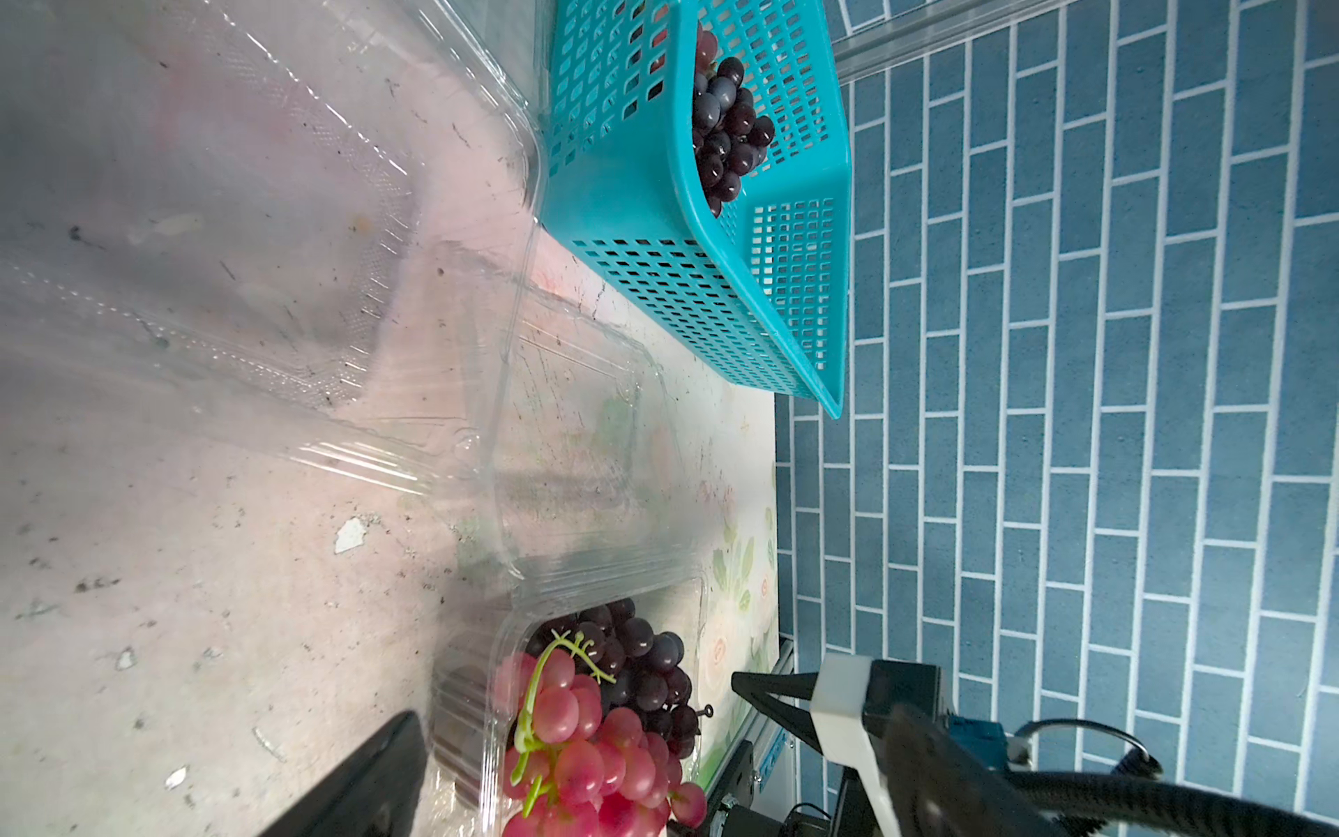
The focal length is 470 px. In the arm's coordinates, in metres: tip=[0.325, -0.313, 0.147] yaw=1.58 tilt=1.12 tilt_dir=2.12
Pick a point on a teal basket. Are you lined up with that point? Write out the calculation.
Teal basket: pixel (741, 280)
Spot straight below the gripper: (315, 609)
Error right in the picture ≈ 0.118 m
Error up in the picture ≈ 0.122 m
Picture right, in the arm's axes = (cos(yaw), sin(yaw)) = (cos(1.58), sin(1.58)) = (-0.009, 1.000)
Picture up, in the arm's axes = (-sin(yaw), cos(yaw)) = (-1.000, -0.009)
Move = error right · picture right + error up · picture up = 0.118 · (-0.009, 1.000) + 0.122 · (-1.000, -0.009) = (-0.123, 0.117) m
New position = tip + move = (0.325, -0.313) + (-0.123, 0.117) = (0.202, -0.196) m
Distance to move = √((-0.123)² + 0.117²) = 0.170 m
Lined up (within 0.02 m)? 0.170 ≥ 0.02, so no
